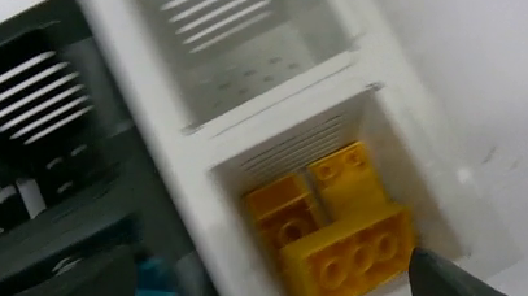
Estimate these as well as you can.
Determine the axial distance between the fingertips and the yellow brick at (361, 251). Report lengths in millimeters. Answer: Approx. 53mm.
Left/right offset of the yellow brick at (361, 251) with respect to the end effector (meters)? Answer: About 0.04m right.
